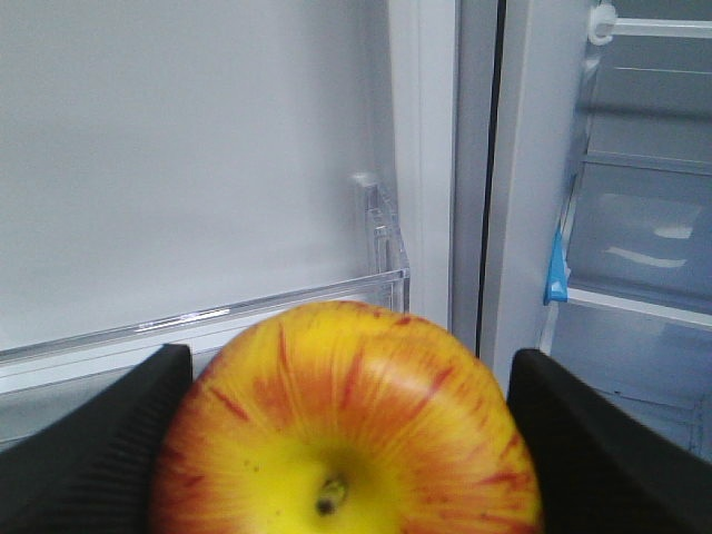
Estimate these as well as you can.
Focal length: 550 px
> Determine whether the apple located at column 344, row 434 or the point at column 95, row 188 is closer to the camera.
the apple located at column 344, row 434
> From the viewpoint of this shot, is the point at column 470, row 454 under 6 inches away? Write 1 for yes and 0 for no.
1
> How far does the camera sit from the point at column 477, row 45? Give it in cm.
~28.0 centimetres
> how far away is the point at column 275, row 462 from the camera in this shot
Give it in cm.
~8.5 centimetres
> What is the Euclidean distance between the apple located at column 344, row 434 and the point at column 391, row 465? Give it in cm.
~0.8 centimetres
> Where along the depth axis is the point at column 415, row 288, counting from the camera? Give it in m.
~0.309 metres
